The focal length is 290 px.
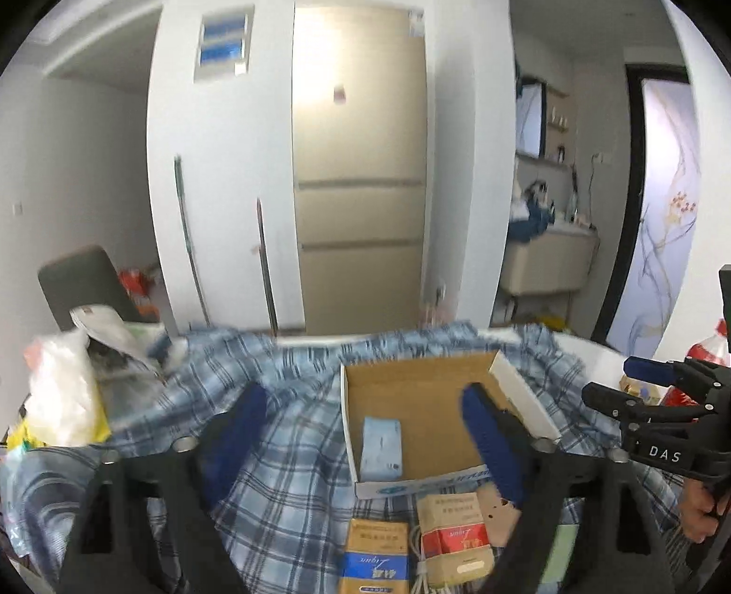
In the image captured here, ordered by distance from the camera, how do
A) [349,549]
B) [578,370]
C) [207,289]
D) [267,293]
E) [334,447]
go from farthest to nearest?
[207,289]
[267,293]
[578,370]
[334,447]
[349,549]

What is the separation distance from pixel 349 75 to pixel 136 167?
2.904m

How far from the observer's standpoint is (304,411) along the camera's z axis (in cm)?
34.3

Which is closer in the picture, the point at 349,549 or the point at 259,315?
the point at 349,549

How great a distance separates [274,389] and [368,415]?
13.2cm

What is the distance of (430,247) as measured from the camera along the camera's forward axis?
172.0 cm

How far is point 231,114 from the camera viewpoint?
120.2 centimetres

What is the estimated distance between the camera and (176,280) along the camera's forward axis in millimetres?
1526

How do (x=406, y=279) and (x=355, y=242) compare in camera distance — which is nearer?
(x=355, y=242)

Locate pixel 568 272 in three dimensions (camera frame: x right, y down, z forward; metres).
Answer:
(1.262, -0.167, 1.478)

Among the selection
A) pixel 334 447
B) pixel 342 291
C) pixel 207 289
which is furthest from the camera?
pixel 207 289

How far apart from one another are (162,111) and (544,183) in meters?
2.316

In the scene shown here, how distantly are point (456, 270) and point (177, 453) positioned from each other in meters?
1.485

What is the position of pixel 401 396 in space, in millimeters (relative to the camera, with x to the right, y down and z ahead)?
(50, 136, 377)

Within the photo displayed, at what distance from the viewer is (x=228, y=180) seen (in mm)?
1359

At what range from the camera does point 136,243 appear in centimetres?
240.9

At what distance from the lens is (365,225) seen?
1.117 m

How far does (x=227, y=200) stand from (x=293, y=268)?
55.9 cm

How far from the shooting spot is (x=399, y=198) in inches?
42.94

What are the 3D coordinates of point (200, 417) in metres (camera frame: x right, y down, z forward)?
(-0.214, 0.154, 0.306)

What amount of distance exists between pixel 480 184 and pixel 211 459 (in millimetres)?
1386

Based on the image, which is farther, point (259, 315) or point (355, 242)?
point (259, 315)

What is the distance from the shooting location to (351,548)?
170 millimetres
